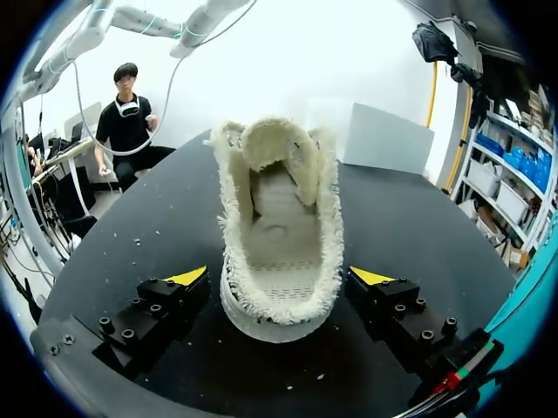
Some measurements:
Input: Length of the straight line joining the spot at (x=415, y=214) and the spot at (x=303, y=84)? Answer in mm.
Output: 1497
Input: What distance is the spot at (x=227, y=225) from the camera at? Answer in mm.
Output: 104
Input: depth of the spot at (x=409, y=84)
Answer in mm.
Output: 1198
Input: does the spot at (x=415, y=214) exceed 140 mm in distance from the camera
True or false?
Output: True
Input: What distance is the spot at (x=275, y=217) from the camera at? Answer in mm.
Output: 175
Input: Compute the depth of the spot at (x=191, y=164) in camera coordinates. Answer in mm.
Output: 320
